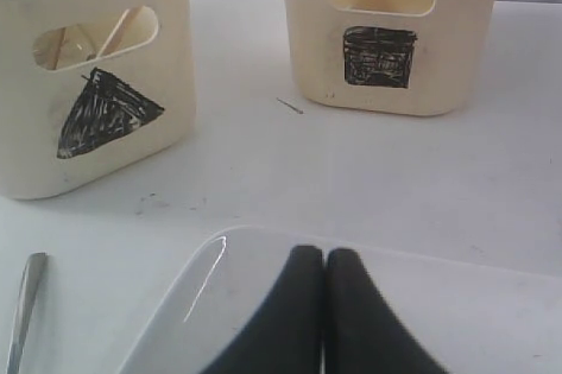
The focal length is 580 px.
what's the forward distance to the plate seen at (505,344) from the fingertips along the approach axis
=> 150 millimetres
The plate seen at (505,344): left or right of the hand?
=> right
